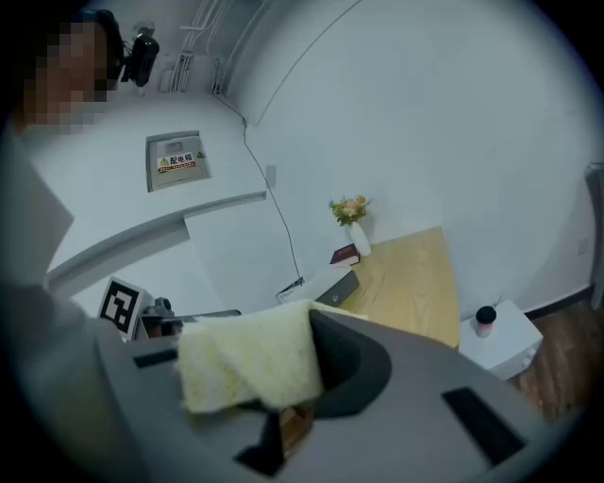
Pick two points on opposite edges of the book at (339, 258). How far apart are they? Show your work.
Physical size ≈ 15.3 cm
Edge pixels: (330, 263), (357, 251)
Apparent size = √((357 − 330)² + (263 − 251)²) = 30 px
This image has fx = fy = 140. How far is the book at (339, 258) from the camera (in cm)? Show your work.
Depth = focal length × physical size ÷ apparent size = 140 × 15.3 ÷ 30 = 71.4 cm
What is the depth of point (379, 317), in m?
0.308
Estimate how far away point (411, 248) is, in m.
0.518
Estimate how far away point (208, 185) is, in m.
0.848
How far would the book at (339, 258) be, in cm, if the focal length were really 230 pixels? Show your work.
Depth = focal length × physical size ÷ apparent size = 230 × 15.3 ÷ 30 = 117.3 cm
